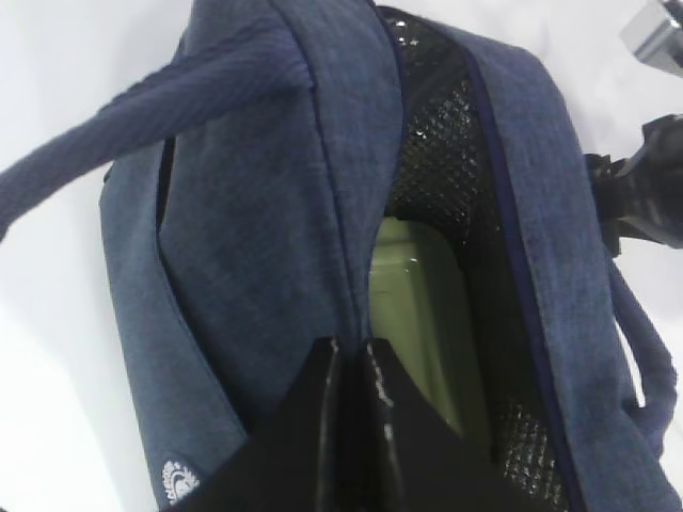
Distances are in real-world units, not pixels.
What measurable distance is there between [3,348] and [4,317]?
1.2cm

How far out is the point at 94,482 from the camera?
205 millimetres

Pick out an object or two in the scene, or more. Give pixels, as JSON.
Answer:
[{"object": "lunch bag", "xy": [245, 245]}]

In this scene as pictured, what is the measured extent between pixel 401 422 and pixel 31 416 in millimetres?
173

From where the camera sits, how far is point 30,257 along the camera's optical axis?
20.9 centimetres

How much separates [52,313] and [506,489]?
194 mm

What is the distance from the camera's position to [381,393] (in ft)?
0.312

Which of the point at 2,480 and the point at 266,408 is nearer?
the point at 266,408

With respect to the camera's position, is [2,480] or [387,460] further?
[2,480]

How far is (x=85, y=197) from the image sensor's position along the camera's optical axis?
223 mm

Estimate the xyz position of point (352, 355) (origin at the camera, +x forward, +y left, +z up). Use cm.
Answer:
(10.5, -0.2, -2.3)

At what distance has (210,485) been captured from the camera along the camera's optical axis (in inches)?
2.76

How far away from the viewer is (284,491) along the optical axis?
6.9cm

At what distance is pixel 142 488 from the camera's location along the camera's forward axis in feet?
0.698

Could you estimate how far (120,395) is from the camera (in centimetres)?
21.5

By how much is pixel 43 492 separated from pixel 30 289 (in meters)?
0.076

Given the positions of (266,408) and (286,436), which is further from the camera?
(266,408)

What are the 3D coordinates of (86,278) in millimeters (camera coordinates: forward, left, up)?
(217, 104, -17)
